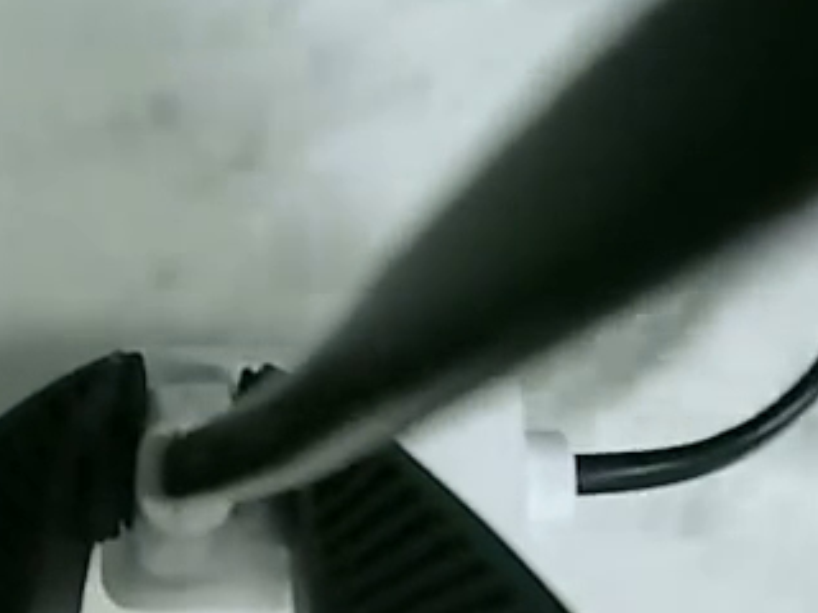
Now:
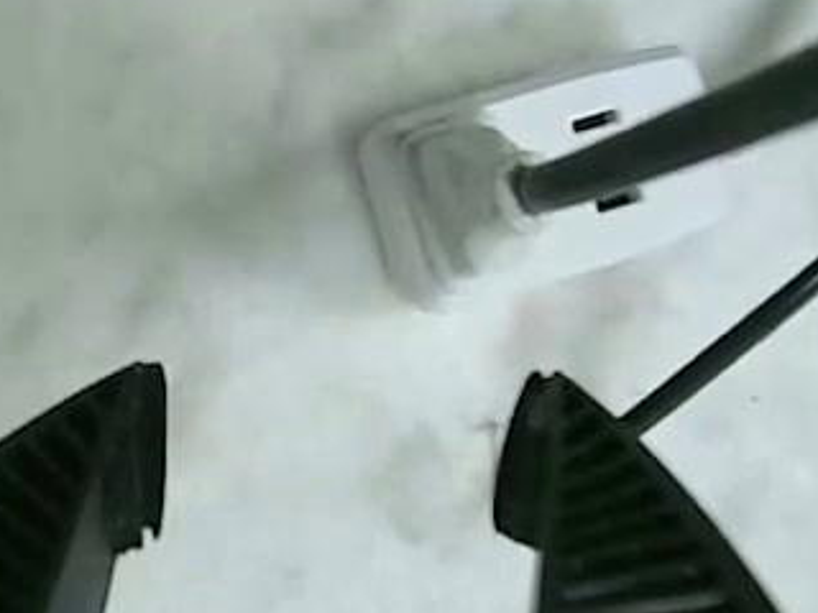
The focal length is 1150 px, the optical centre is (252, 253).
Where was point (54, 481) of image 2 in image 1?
on the gripper
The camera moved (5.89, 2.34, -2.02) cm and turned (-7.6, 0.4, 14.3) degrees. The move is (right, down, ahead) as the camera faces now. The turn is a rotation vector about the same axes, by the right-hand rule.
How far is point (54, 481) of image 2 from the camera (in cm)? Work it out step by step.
Match in image 1: it moves with the camera, so can't triangulate
Estimated depth ≈ 11.3 cm
